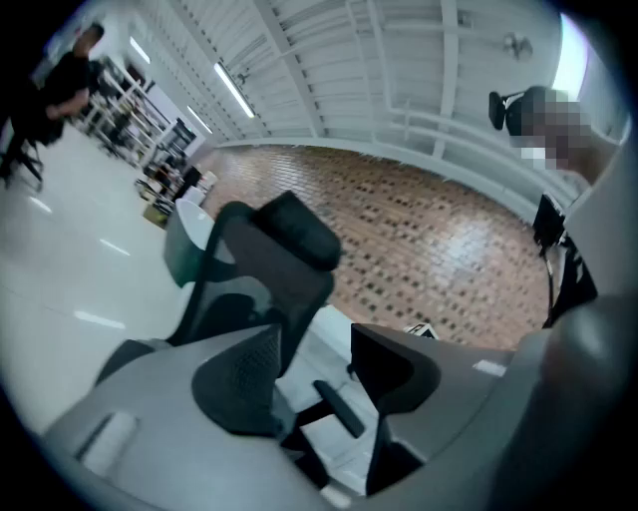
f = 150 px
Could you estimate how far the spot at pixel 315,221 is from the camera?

Depth: 56.2 cm.

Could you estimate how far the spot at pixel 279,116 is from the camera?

Depth: 226.8 cm.

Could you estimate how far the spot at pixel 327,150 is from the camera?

Depth: 187.3 cm.

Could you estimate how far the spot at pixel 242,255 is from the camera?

Depth: 42.4 cm.

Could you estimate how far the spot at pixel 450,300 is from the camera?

Depth: 83.4 cm.

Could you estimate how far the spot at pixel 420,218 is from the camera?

Depth: 111.8 cm.

